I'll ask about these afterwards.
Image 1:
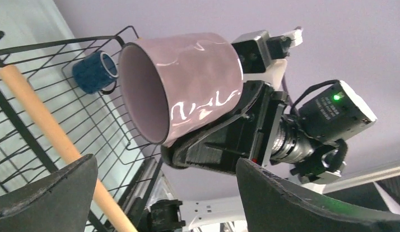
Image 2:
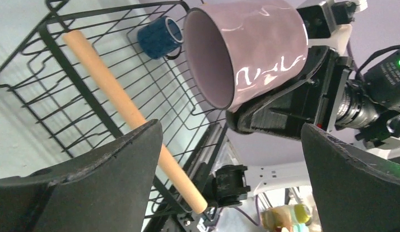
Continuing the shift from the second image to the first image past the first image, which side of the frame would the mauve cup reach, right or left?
left
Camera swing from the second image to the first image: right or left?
right
